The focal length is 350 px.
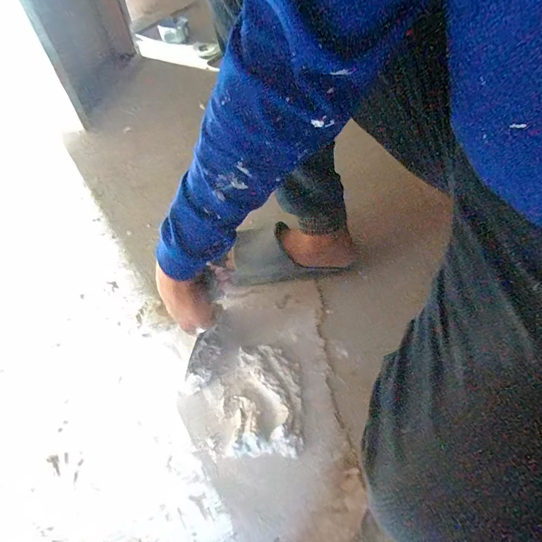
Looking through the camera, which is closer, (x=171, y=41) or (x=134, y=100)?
(x=134, y=100)

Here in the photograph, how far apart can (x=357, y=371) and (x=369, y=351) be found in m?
0.044

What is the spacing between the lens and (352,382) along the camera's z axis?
0.561 metres

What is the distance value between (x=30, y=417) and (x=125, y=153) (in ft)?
1.958

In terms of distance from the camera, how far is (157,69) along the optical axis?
106.6 cm

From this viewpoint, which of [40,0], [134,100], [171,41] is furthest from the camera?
[171,41]

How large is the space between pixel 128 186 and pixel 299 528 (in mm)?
741

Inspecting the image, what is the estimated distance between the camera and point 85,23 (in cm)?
95.0

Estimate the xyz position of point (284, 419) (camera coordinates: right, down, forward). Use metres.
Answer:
(0.020, 0.217, 0.510)

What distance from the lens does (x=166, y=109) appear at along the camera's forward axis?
0.990 metres

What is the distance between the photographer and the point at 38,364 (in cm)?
58.6

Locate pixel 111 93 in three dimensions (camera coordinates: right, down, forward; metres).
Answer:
(-0.446, -0.498, 0.999)

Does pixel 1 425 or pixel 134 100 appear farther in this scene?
pixel 134 100

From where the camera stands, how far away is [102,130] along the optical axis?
91.5 cm

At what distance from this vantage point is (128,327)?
618 mm

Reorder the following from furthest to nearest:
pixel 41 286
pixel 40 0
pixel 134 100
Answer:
1. pixel 134 100
2. pixel 40 0
3. pixel 41 286

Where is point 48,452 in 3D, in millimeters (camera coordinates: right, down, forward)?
(-320, 262, 516)

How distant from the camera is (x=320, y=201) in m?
0.561

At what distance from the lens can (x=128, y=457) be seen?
503mm

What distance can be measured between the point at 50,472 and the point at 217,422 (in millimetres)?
239

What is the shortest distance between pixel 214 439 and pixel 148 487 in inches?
4.07

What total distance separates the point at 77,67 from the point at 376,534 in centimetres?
126.7

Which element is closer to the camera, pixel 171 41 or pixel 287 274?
pixel 287 274
